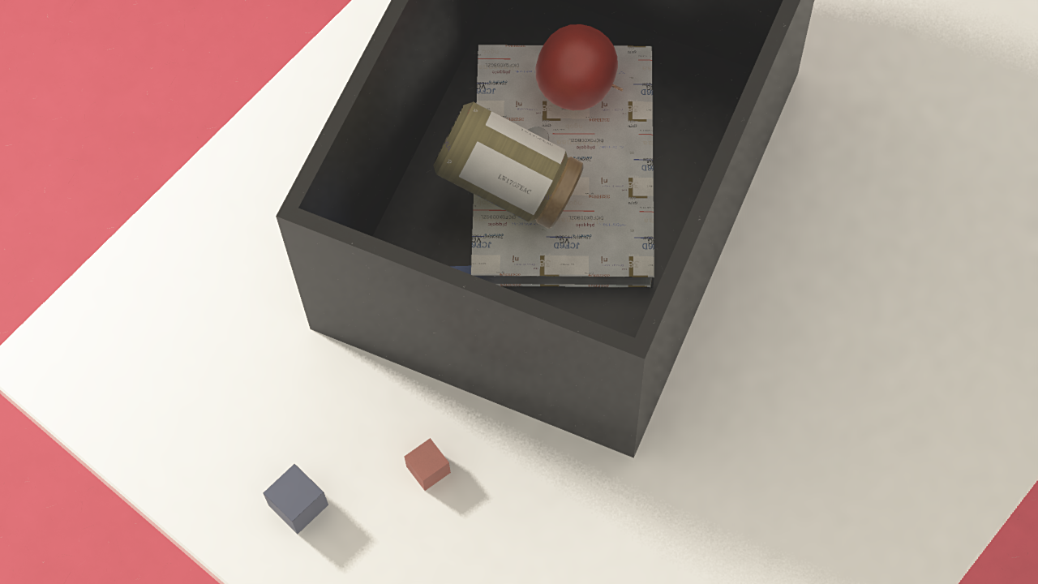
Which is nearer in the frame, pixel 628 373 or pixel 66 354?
pixel 628 373

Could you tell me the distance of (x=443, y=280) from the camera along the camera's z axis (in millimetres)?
1424

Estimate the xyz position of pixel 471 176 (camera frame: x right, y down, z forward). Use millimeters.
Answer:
(-40, -97, 1601)

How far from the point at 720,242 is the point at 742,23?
20.4 cm

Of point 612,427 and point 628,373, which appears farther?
point 612,427

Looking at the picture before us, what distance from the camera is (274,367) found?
5.365 ft

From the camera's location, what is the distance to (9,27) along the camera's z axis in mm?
2579

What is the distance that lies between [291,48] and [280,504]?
44.50 inches

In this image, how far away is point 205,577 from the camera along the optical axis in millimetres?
2264

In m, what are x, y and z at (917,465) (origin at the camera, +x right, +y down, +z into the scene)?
(0.331, 0.144, 1.589)

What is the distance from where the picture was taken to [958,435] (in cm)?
159.9

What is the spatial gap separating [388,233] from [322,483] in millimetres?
234

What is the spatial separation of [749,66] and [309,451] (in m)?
0.531

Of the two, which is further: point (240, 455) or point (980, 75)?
point (980, 75)

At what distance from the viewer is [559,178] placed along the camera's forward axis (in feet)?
5.261

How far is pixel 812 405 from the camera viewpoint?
1.612 meters

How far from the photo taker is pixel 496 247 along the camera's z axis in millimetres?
1648
